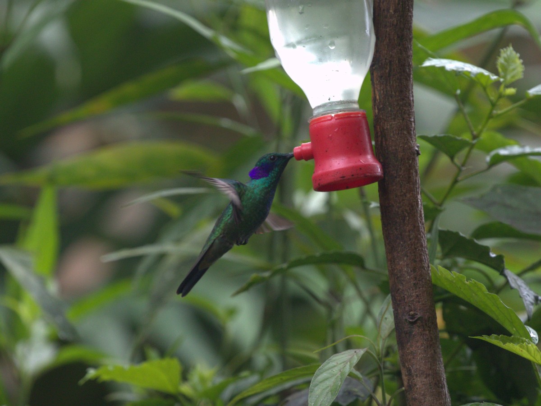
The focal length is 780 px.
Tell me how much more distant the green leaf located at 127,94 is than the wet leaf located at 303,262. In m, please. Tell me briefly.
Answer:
About 0.288 m.
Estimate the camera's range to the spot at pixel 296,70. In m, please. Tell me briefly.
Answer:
I'd say 0.517 m.
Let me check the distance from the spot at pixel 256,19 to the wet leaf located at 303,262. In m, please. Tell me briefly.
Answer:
Around 0.390 m, point to point.
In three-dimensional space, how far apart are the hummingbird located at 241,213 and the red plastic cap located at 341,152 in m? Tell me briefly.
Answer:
They're about 0.077 m apart.
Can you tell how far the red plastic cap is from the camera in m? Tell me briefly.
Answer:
Somewhere near 0.464 m.
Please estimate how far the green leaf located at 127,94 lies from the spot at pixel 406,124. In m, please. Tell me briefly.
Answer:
That's roughly 0.433 m.
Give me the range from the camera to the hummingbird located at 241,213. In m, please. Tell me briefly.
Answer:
That's 0.495 m.
